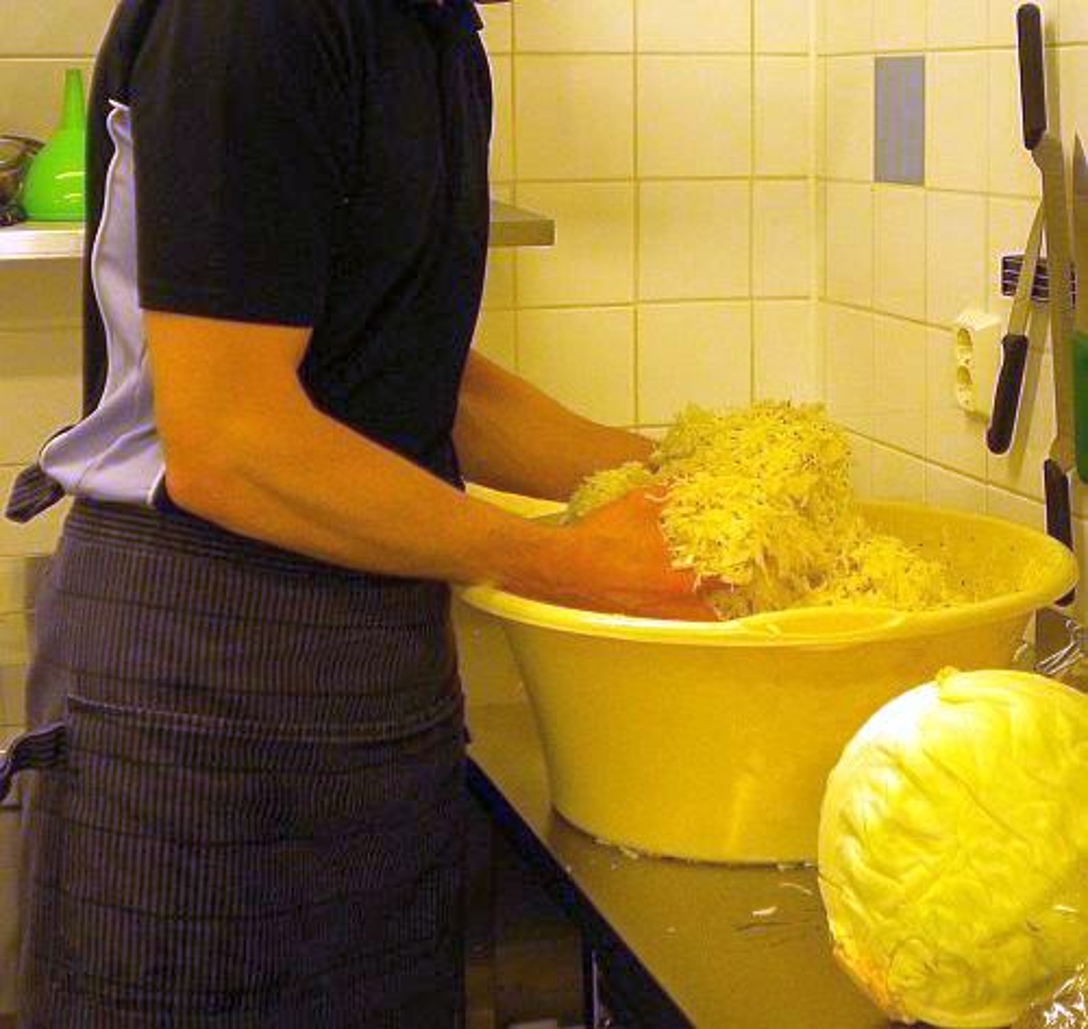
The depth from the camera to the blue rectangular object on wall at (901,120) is 3.57 metres.
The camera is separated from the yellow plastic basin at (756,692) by 2.52 metres.
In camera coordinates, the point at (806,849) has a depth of 2.62 metres.
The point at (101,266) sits 2.58 metres from the camera.
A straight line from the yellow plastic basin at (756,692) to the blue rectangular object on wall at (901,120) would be 1.25 metres long.
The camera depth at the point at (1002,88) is 3.27 metres.
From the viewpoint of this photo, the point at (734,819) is 2.60 metres away.
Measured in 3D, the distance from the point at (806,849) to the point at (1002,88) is 1.05 metres.
